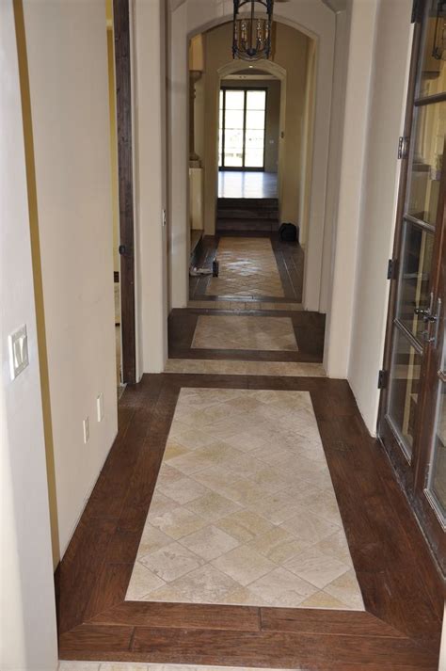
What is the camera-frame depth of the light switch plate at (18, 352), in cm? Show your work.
Edges: (25, 325), (12, 380)
True span across the line of sight ≈ 15.3 cm
Apparent span = √((25 - 12)² + (380 - 325)²) = 57 px
Focal length ≈ 650 px
Depth = focal length × true span / apparent span = 650 × 15.3 / 57 = 174.5 cm
